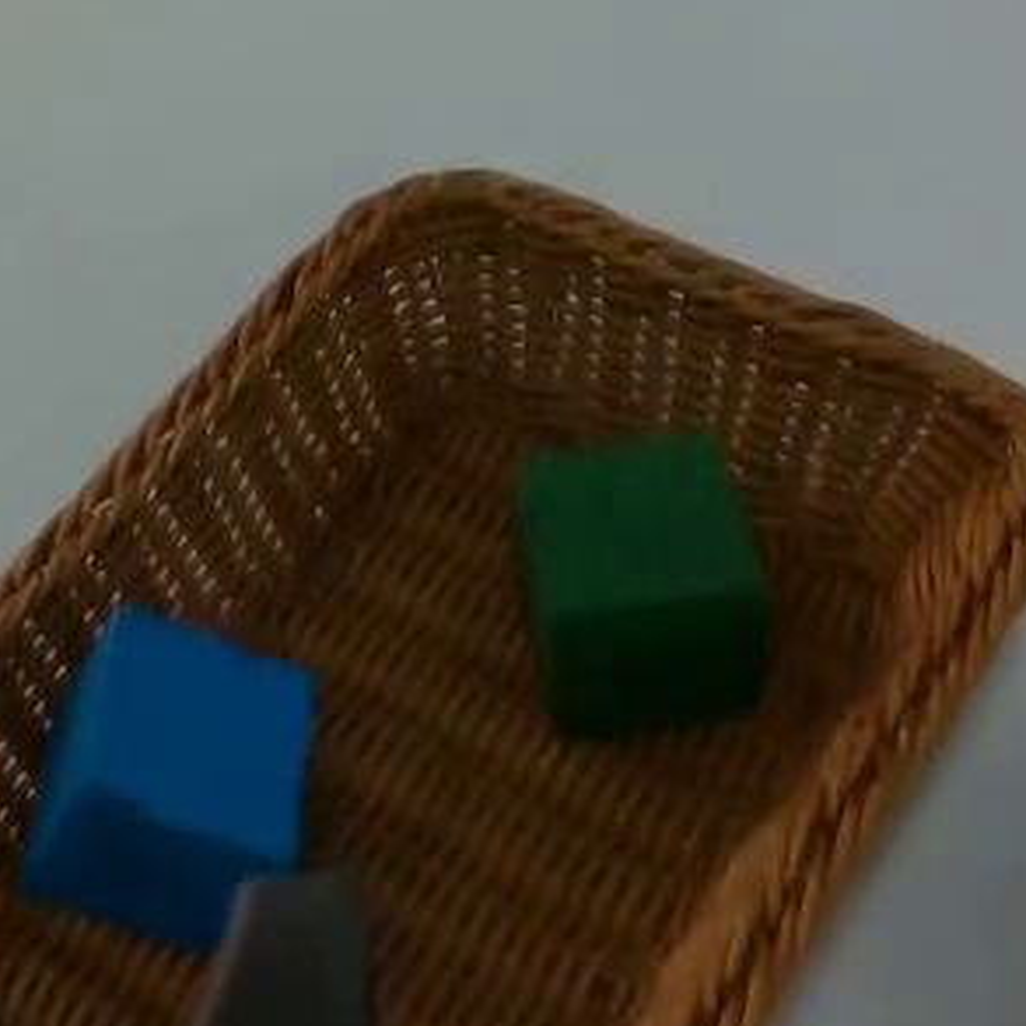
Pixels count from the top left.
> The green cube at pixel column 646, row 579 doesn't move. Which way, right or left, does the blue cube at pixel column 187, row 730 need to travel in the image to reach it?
right
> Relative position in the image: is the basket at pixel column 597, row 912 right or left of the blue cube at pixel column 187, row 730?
right
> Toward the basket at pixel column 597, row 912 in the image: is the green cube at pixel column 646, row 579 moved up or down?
down
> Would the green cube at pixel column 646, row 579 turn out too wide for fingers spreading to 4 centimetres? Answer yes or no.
yes
